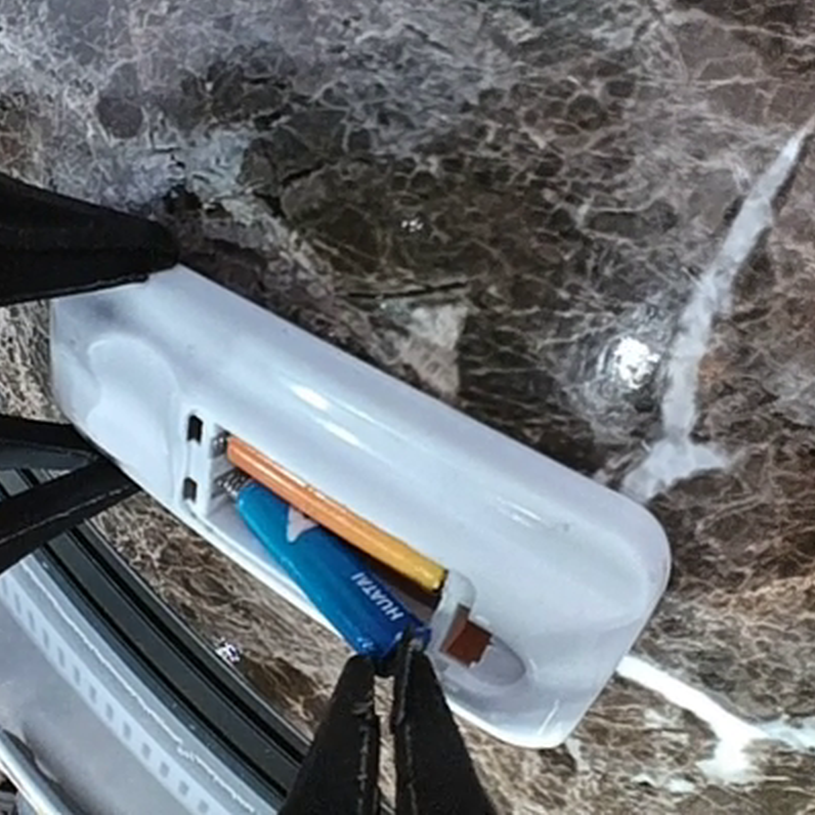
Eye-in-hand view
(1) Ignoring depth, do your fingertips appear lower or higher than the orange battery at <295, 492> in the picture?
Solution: Lower.
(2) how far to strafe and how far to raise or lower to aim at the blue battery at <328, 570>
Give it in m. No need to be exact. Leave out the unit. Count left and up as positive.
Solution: 0.01, 0.01
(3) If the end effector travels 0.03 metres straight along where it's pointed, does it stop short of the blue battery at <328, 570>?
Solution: No.
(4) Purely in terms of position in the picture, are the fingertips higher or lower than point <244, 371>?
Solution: Lower.
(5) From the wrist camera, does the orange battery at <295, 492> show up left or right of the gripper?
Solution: left
